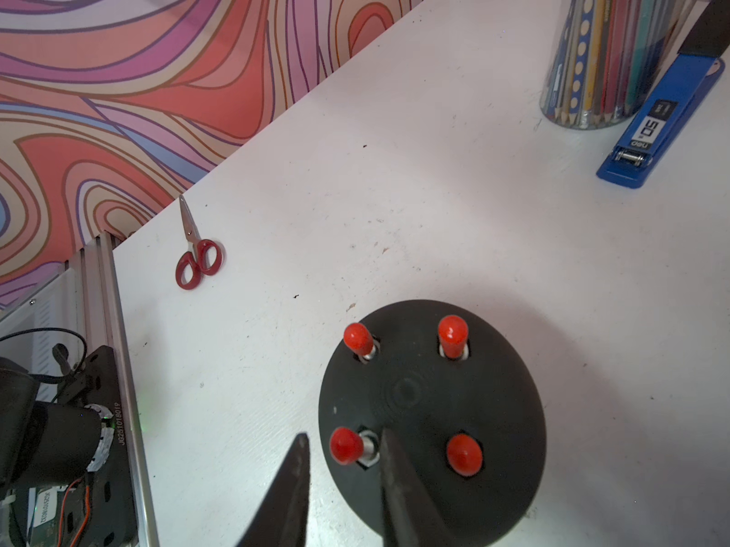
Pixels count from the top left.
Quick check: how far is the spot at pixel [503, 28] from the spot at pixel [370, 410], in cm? 48.8 cm.
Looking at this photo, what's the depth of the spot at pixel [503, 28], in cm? 41.6 cm.
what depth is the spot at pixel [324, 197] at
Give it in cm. 36.9 cm.
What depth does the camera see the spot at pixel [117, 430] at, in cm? 29.0 cm.
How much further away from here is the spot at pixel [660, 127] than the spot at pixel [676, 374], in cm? 4.0 cm.
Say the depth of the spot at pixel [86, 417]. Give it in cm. 27.3 cm.
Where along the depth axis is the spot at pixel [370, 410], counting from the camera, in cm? 13.7 cm.
